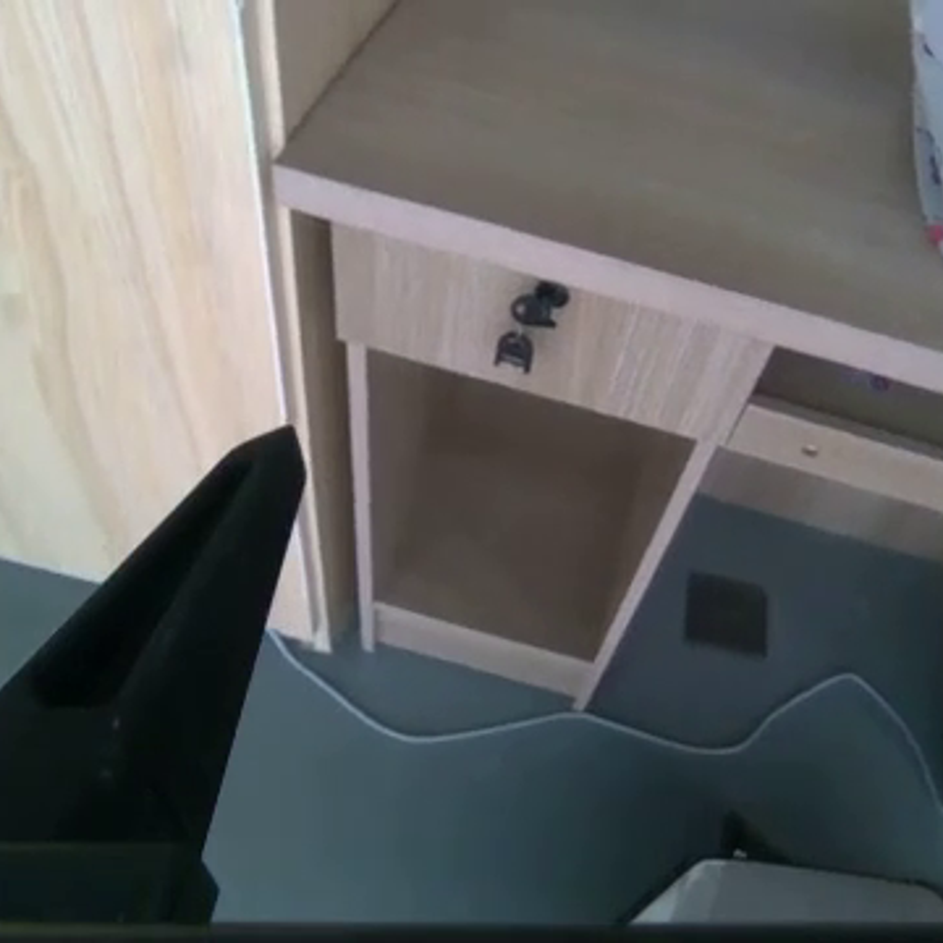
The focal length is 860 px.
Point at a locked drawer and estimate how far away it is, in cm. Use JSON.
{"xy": [438, 310], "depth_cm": 57.3}
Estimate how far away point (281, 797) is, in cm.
97.5
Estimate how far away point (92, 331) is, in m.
0.65
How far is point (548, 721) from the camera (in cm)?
107.2
